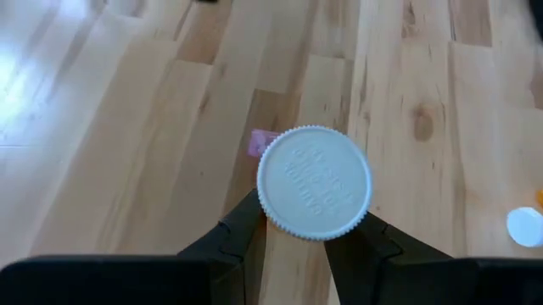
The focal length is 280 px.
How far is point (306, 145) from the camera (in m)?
0.069
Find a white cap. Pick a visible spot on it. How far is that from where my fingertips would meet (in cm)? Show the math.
Where the fingertips would meet: pixel (298, 203), depth: about 11.0 cm
White cap: pixel (314, 178), depth: about 6.7 cm
Forward = object depth - fingertip depth = 6.7 - 11.0 = -4.3 cm
Right of the fingertips: about 0.0 cm
Down from the fingertips: about -1.3 cm
Total distance = sqrt(forward^2 + right^2 + down^2) = sqrt((-4.3)^2 + 0.0^2 + (-1.3)^2) = 4.5 cm
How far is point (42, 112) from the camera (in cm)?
24.6
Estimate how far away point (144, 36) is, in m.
0.275
